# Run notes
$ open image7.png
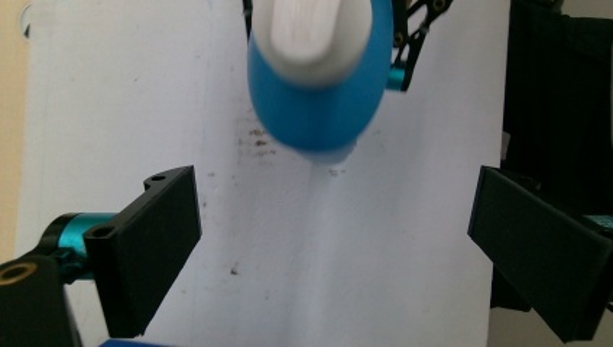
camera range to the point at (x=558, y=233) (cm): 7
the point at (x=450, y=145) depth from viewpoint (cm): 31
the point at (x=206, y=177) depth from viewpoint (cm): 33
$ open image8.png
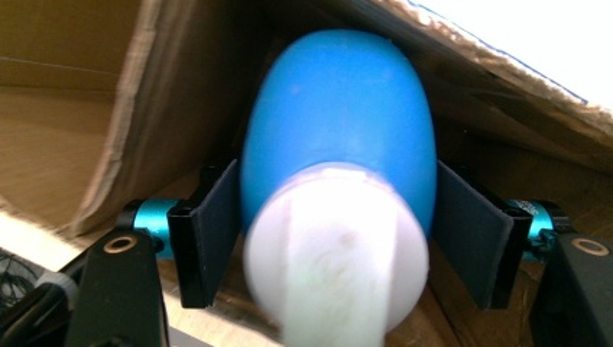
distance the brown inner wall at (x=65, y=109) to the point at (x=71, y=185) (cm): 8
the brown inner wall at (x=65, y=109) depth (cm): 17
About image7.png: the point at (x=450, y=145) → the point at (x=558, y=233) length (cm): 26
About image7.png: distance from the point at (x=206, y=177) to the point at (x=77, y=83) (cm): 18
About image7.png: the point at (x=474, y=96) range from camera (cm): 31
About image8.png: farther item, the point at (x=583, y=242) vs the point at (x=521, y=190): point at (x=521, y=190)
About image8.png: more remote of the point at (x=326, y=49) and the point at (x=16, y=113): point at (x=16, y=113)
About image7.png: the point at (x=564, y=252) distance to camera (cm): 7
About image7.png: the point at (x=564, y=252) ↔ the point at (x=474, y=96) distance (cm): 28
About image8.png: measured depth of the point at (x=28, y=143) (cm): 12
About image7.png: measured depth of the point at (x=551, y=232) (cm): 7
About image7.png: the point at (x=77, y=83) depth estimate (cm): 34
